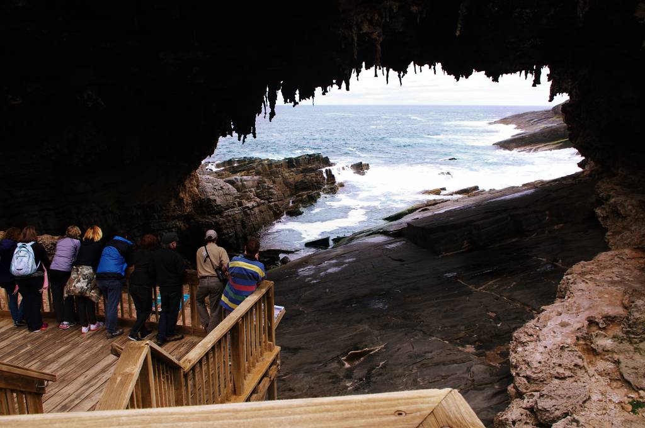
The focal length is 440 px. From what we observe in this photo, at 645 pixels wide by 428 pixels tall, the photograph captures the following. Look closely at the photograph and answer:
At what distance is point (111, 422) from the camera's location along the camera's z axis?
1.24 meters

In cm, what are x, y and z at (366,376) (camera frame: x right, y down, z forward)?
(65, 237, 647)

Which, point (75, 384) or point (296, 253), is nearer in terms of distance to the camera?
point (75, 384)

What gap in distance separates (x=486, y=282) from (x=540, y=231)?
11.0 ft

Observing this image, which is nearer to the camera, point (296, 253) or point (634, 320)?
point (634, 320)

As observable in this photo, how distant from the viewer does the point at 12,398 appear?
2.99 m

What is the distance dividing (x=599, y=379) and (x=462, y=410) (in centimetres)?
400

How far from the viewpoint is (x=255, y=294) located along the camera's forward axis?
498 cm

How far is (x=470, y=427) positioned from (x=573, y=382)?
3860 mm

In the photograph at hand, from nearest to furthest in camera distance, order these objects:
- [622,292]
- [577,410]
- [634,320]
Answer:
[577,410]
[634,320]
[622,292]

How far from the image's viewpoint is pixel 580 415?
392cm

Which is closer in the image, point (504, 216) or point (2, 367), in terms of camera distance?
point (2, 367)

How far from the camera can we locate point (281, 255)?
18750mm

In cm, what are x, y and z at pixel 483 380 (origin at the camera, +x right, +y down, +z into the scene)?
(206, 214, 568)

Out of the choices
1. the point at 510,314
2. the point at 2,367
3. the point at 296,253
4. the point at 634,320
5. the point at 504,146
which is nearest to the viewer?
the point at 2,367

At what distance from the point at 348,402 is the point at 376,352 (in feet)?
20.1

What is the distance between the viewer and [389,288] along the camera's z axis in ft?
32.6

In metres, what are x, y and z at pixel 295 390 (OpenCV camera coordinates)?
(-0.40, 2.57, 6.46)

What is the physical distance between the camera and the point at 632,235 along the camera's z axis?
8406 mm

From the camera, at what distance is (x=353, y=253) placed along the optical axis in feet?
43.1

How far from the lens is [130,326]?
22.0 ft

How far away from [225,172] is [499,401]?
29349mm

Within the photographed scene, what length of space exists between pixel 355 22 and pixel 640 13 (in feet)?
19.8
